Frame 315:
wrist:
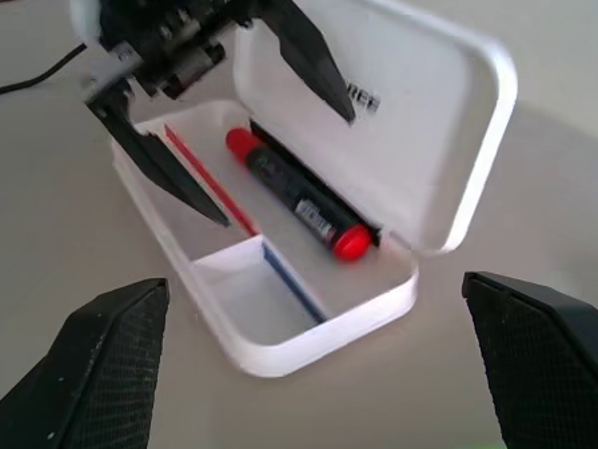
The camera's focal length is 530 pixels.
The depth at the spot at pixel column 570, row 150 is 31.4 cm.
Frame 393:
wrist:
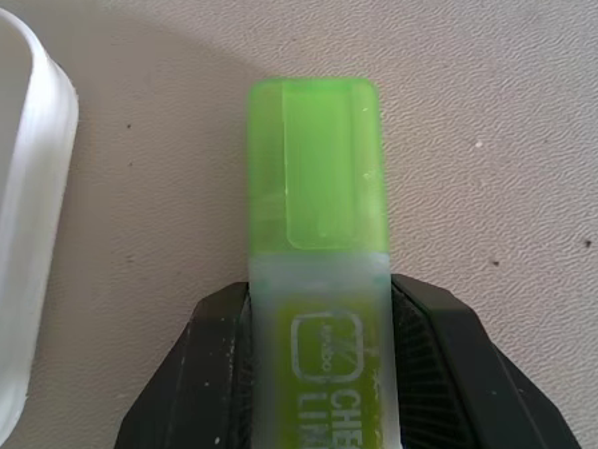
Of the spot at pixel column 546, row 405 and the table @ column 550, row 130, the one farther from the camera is the table @ column 550, row 130.
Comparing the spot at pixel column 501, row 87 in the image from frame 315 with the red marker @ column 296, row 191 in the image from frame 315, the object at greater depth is the red marker @ column 296, row 191 in the image from frame 315.
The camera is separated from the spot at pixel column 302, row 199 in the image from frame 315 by 26.2 cm.
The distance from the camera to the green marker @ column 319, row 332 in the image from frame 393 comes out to 8.4 cm.
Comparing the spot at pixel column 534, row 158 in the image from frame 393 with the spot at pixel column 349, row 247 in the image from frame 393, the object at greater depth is the spot at pixel column 534, row 158 in the image from frame 393.
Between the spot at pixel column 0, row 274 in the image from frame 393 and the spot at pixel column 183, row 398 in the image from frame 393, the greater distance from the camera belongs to the spot at pixel column 0, row 274 in the image from frame 393.
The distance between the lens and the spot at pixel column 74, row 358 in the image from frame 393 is 9.6 cm.
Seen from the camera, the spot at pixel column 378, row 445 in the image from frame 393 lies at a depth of 7.9 cm.
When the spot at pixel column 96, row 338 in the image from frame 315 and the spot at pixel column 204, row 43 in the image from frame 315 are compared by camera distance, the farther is the spot at pixel column 204, row 43 in the image from frame 315.
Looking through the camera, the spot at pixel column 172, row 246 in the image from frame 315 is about 23.6 cm away.
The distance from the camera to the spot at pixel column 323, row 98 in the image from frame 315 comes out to 24.2 cm.
